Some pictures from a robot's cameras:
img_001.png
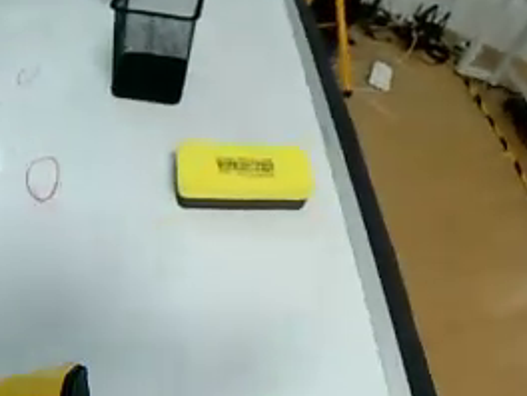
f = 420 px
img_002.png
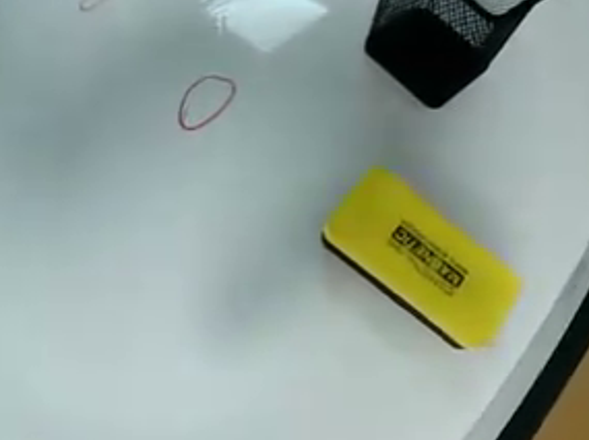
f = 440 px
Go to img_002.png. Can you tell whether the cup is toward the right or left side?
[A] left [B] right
[B] right
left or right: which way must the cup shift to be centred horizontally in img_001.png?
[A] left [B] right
[B] right
